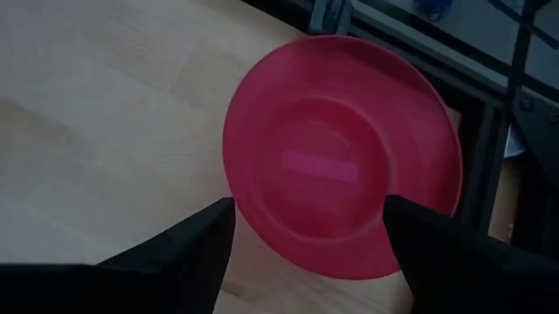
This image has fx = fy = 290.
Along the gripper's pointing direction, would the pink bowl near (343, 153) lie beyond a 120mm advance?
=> No.
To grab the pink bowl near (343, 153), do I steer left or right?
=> Right, I think.
